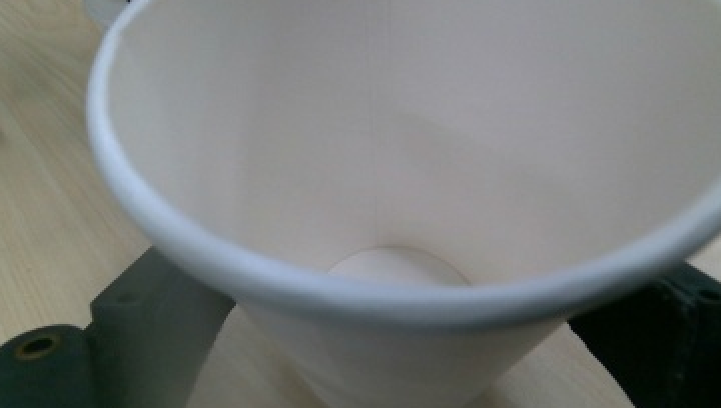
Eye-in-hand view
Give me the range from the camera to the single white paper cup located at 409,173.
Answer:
about 12.0cm
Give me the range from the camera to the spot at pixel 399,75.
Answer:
about 9.8cm
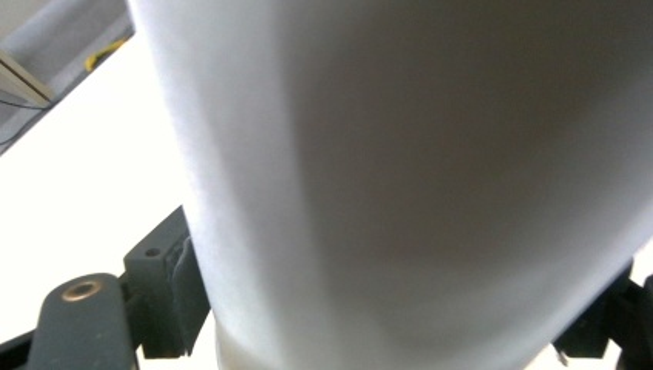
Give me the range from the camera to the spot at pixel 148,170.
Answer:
about 34.1cm
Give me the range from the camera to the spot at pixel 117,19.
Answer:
about 151.1cm
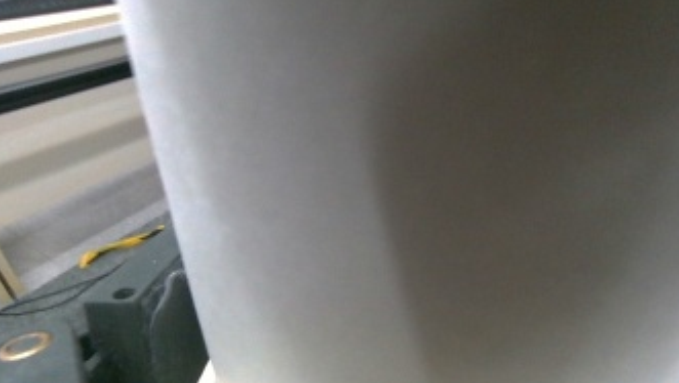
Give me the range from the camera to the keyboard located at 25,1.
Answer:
about 133.2cm
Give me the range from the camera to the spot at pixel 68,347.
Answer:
about 6.5cm
